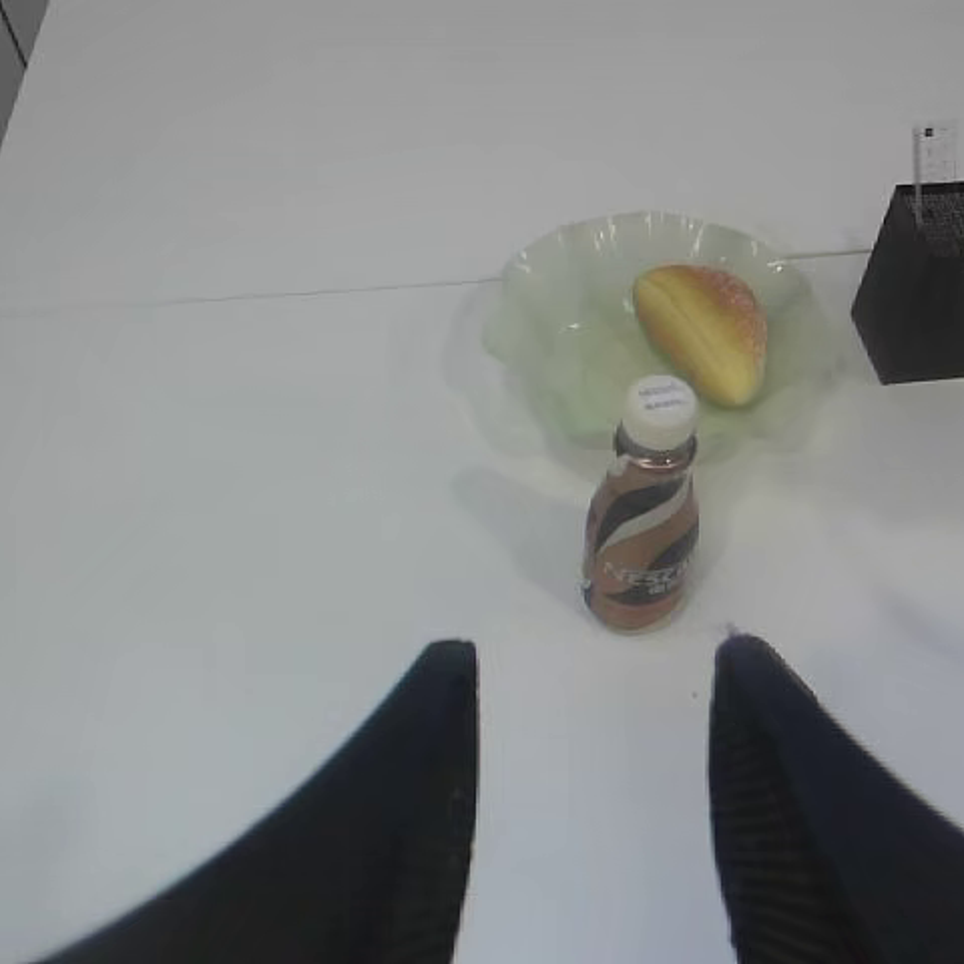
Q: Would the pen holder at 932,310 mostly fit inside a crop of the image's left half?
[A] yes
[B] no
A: [B]
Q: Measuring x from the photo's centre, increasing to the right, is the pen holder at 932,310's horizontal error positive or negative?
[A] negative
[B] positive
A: [B]
